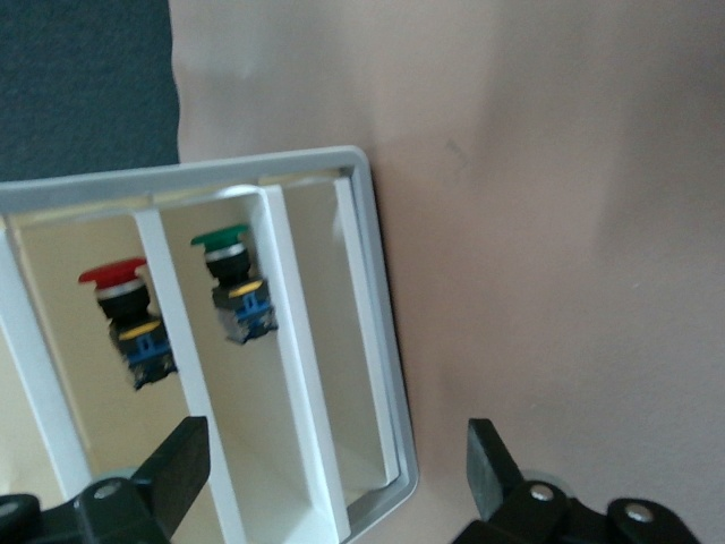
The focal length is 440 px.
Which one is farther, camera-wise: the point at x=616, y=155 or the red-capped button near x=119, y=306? red-capped button near x=119, y=306
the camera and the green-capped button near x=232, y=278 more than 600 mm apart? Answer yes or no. No.
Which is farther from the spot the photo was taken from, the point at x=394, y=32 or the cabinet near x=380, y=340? cabinet near x=380, y=340
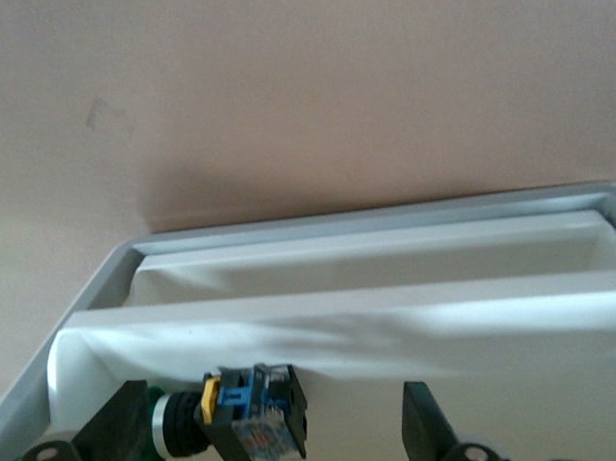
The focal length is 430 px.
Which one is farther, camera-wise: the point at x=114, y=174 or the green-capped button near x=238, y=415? point at x=114, y=174
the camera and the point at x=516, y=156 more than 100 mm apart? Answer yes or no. Yes.
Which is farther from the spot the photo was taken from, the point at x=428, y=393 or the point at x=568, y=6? point at x=568, y=6
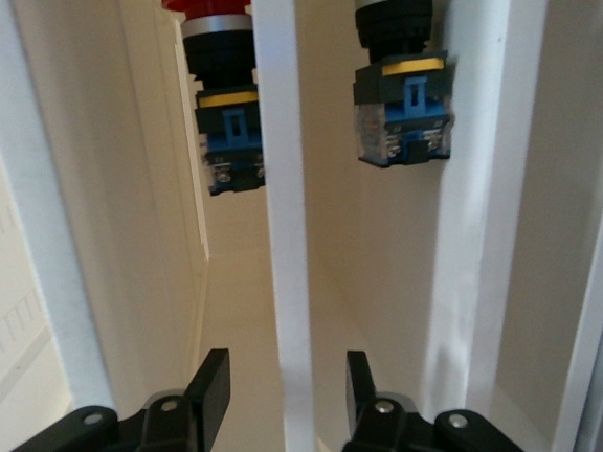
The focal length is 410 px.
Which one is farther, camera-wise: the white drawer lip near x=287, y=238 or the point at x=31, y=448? white drawer lip near x=287, y=238
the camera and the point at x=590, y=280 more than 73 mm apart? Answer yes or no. Yes.
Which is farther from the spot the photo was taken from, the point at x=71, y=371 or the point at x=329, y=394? point at x=329, y=394
